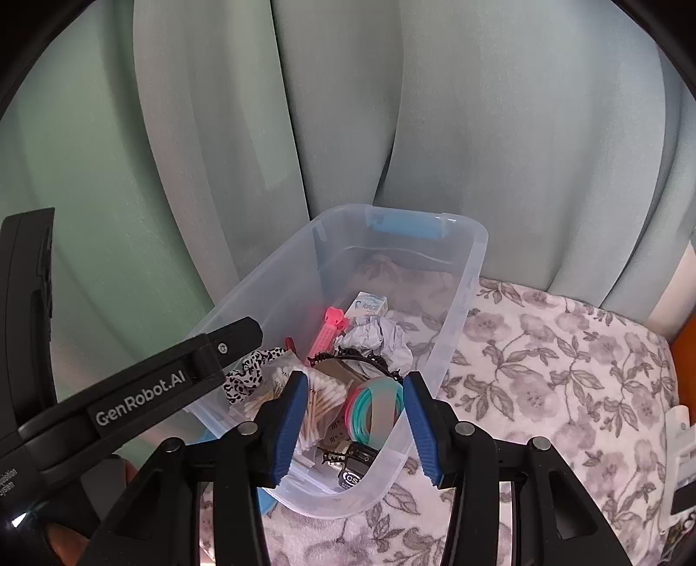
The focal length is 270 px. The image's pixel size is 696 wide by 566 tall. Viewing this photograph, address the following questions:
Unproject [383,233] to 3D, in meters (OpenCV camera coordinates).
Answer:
(0.040, -0.093, 0.332)

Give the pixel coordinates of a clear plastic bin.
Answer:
[471, 261]

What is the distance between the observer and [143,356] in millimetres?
285

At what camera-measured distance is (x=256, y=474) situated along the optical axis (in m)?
0.06

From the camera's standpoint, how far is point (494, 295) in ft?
1.27

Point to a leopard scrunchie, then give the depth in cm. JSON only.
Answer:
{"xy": [248, 370], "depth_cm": 23.4}

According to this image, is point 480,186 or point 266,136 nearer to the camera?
point 266,136

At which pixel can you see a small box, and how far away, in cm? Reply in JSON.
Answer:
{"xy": [369, 303], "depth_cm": 39.5}

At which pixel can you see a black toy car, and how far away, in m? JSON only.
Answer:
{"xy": [354, 467], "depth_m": 0.206}

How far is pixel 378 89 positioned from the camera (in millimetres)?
237

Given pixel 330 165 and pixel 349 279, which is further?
pixel 349 279

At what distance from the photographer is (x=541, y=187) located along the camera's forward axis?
243 millimetres

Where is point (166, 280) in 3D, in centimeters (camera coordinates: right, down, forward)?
(-23.4, -3.3, 27.7)

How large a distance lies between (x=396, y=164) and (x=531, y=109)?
0.620ft

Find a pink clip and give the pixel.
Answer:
(328, 333)

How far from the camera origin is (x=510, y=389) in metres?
0.28

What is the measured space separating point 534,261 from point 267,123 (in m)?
0.40

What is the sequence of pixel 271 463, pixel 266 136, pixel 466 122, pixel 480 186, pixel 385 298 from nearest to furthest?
1. pixel 271 463
2. pixel 466 122
3. pixel 266 136
4. pixel 480 186
5. pixel 385 298

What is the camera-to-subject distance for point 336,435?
231 millimetres

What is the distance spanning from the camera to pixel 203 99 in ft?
0.58

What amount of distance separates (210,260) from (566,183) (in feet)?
1.37

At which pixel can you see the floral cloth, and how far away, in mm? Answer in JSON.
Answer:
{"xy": [565, 370], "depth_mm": 267}

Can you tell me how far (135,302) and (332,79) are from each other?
14.10 inches
